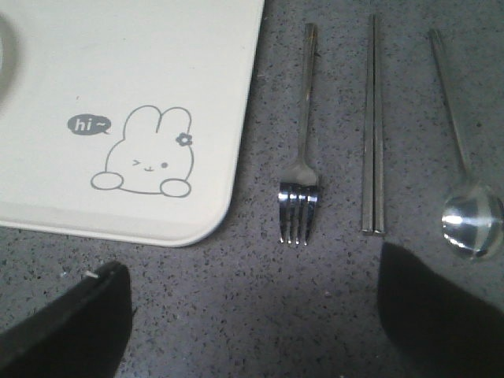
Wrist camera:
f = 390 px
In image space, the end effector points at the thin silver utensil handle @ <310, 29> after moving up.
With respect to the fingers, the spoon @ <473, 212> is located on the right.
The Euclidean distance from the gripper fingertips to the fork @ <298, 194> is 0.139m.
The distance from the camera to the spoon @ <473, 212> is 0.243m.
